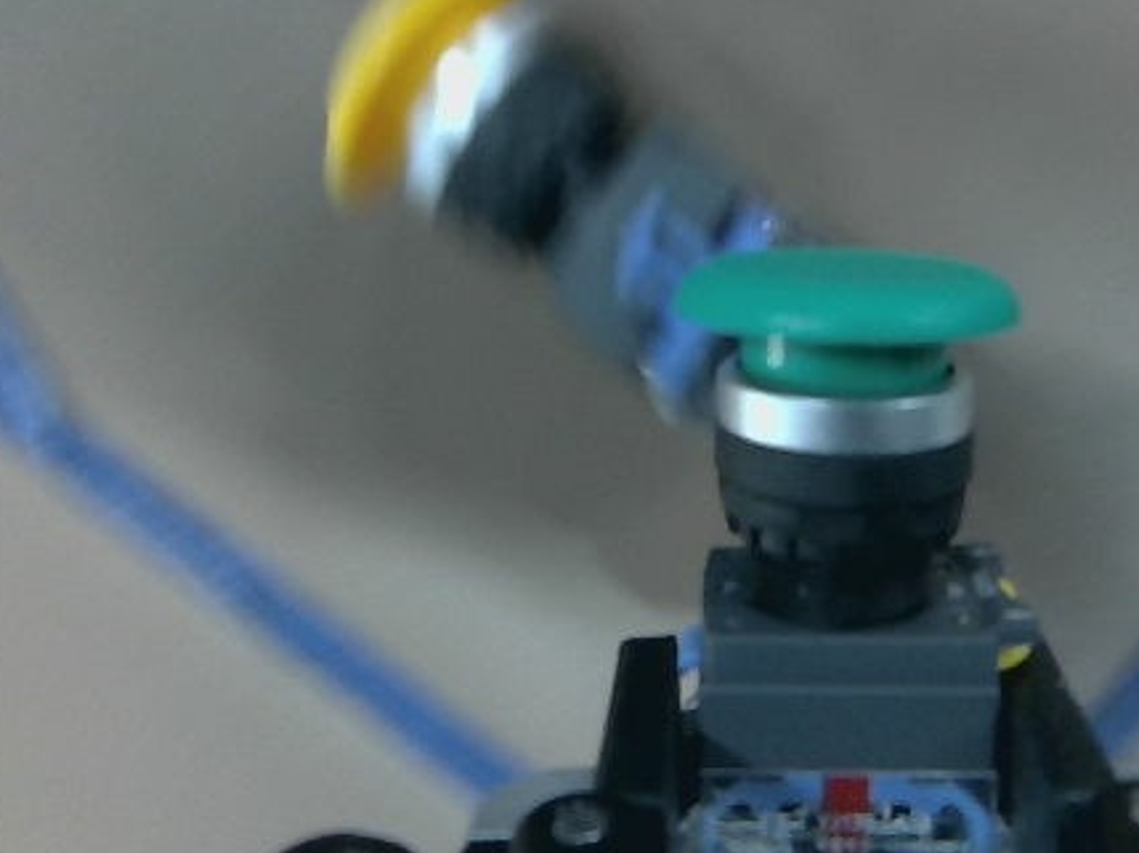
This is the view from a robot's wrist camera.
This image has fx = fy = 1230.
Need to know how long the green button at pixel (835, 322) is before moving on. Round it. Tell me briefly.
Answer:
About 3 cm.
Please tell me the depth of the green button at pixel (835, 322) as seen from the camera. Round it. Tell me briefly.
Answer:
13 cm or so.
